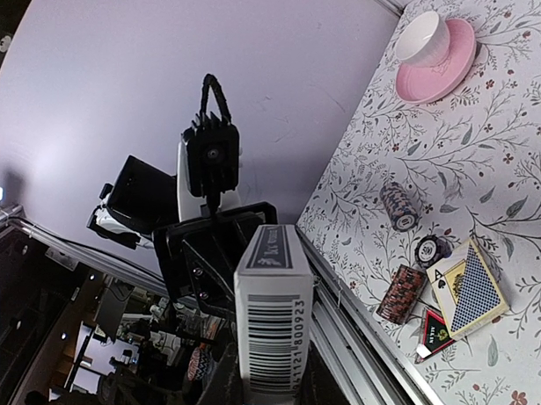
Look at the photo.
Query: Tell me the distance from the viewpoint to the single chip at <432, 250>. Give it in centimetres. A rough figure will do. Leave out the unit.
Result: 31
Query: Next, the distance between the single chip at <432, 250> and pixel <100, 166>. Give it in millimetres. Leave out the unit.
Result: 730
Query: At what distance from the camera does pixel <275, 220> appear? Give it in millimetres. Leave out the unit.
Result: 243
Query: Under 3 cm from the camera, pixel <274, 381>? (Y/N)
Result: N
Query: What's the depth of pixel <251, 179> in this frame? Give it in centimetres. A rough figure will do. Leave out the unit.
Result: 77
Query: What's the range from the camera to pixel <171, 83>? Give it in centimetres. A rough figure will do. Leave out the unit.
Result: 66
